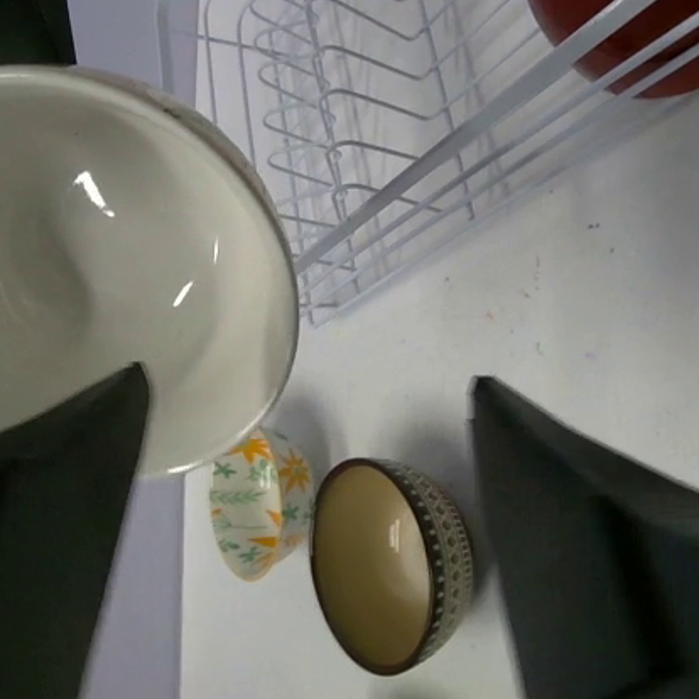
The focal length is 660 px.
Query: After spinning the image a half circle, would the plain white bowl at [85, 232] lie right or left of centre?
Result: right
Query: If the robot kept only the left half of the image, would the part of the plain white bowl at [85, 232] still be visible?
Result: yes
